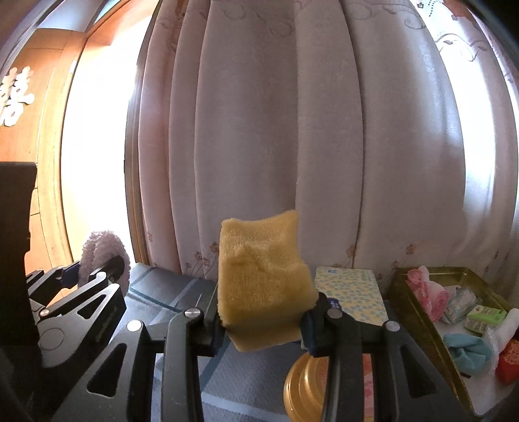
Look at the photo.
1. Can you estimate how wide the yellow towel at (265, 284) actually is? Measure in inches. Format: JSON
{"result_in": 1.5}
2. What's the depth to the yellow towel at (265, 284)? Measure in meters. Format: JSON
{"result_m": 0.077}
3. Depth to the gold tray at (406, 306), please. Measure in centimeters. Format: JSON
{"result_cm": 20.3}
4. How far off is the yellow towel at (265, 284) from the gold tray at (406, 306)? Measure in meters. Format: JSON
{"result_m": 0.251}
